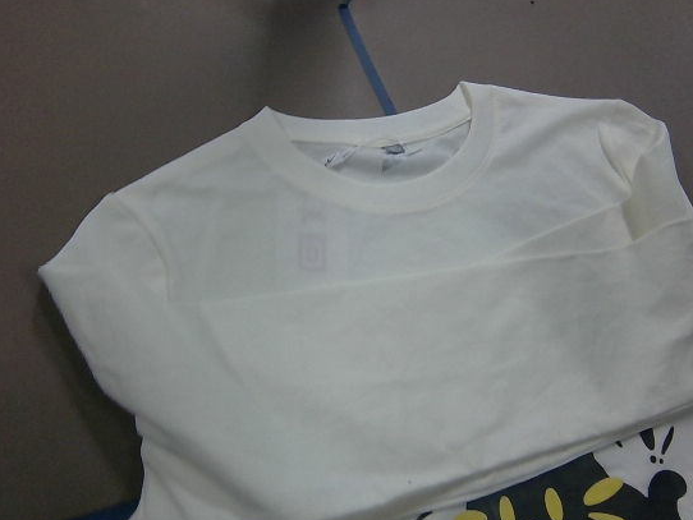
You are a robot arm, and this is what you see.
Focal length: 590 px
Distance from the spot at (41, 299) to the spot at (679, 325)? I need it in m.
0.422

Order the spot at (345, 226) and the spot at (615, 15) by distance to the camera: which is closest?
spot at (345, 226)

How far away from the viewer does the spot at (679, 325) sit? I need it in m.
0.420

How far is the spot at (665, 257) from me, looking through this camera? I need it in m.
0.447

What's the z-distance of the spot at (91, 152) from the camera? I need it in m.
0.401

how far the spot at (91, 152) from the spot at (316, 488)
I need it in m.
0.263

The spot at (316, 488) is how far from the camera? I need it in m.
0.329

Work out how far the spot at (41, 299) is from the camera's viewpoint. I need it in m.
0.350

